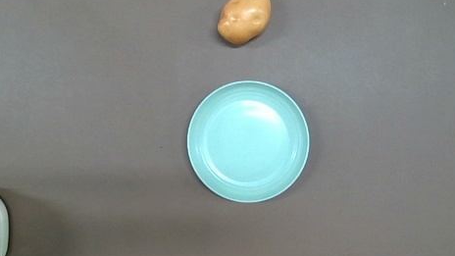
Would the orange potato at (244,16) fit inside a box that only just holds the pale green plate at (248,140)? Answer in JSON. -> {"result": "yes"}
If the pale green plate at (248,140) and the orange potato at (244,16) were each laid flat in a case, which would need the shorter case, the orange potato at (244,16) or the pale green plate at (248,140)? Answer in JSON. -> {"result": "the orange potato"}
